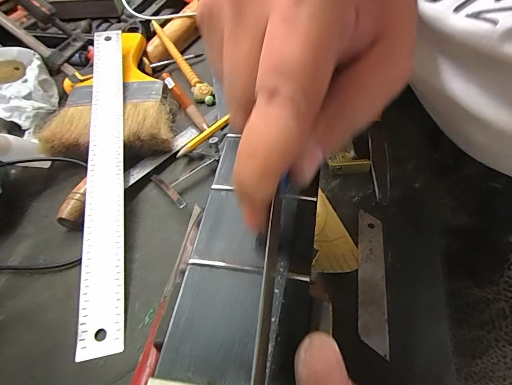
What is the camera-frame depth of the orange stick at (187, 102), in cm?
35.5
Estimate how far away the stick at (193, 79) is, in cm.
39.4
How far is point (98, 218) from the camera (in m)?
0.276
